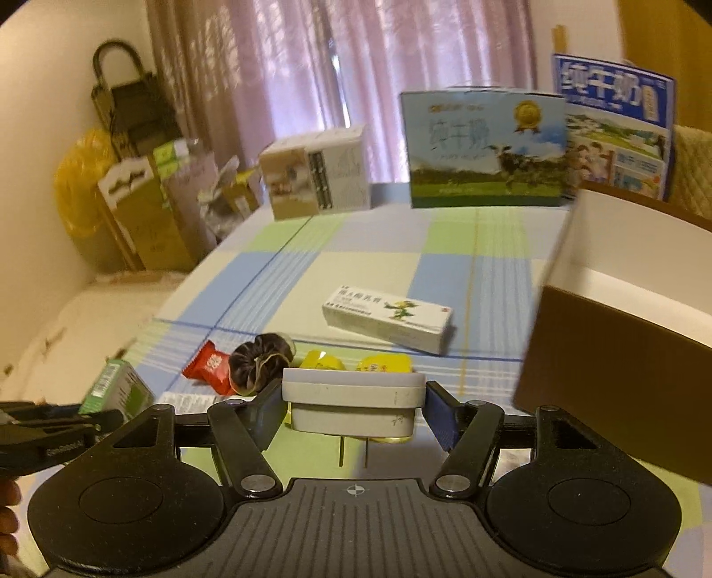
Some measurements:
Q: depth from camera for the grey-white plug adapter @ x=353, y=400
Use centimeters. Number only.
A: 11.8
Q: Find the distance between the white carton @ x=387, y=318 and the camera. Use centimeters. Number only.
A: 30.9
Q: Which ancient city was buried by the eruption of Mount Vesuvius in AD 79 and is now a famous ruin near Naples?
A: Pompeii was buried by the eruption of Mount Vesuvius in AD 79.
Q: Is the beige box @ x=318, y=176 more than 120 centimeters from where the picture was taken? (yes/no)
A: no
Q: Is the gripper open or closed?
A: The gripper is closed around a grey-white object.
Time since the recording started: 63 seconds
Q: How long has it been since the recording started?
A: It has been 63 seconds since the recording started.
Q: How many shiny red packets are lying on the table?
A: There is one shiny red packet on the table.
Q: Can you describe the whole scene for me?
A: A black gripper is in front of a table covered with a checked cloth in pale blue, green and cream. Small packets and several boxes are on the table, including a large open box on the right. Pinkish curtains hang in the background, and more boxes and bags are piled up on the left.
